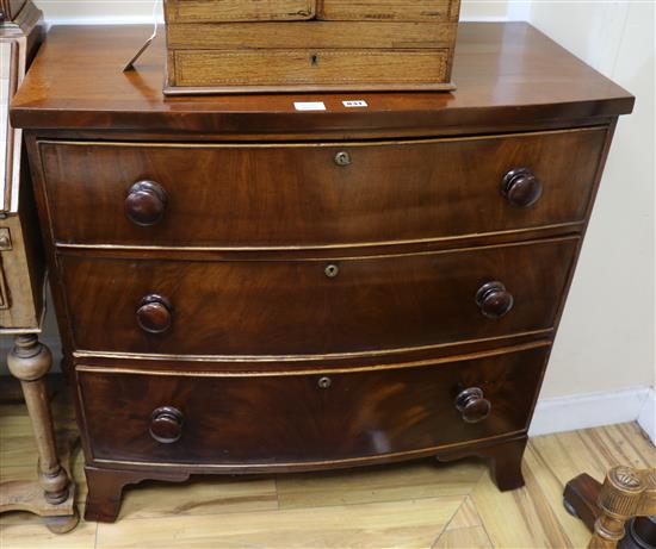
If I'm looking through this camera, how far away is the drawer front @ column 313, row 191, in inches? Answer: ~72.1 inches.
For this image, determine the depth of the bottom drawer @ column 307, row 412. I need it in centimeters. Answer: ~209.5 centimeters.
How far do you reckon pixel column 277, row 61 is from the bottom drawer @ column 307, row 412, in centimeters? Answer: ~64.0 centimeters.
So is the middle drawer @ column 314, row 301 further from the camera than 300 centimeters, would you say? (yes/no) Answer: No.
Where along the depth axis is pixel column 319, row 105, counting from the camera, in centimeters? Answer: ~177.5 centimeters.
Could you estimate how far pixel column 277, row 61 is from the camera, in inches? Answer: ~71.2 inches.
